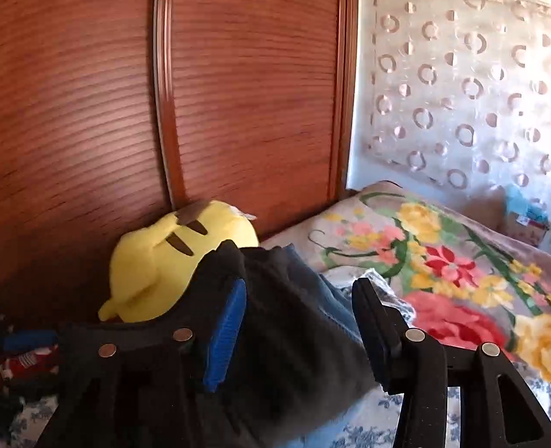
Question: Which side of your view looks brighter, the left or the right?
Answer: The right side looks brighter.

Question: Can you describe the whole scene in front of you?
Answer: I'm looking at a bed or similar surface with a colorful floral blanket and a pile of dark and blue cloth on it. A yellow plush-looking item with brown stripes sits behind the dark cloth, next to reddish-brown wood paneling. A pale curtain with a circle pattern hangs at the upper right, and dark gripper parts show along the bottom.

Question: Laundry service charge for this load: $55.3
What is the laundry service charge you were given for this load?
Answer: $55.3

Question: Which object has the greater depth, point (472, 59) or point (100, 215)? Answer in JSON.
Answer: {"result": "point (472, 59)"}

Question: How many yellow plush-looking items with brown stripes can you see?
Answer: I can see one yellow plush-looking item with brown stripes.

